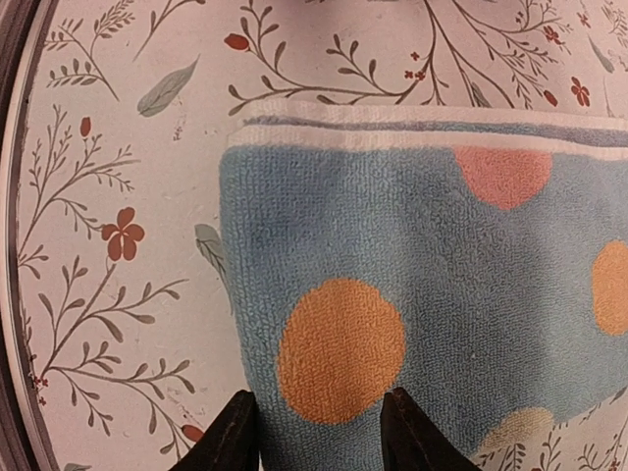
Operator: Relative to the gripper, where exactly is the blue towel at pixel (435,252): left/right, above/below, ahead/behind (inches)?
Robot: right by 1.5 inches; up by 1.5 inches; forward by 1.1 inches
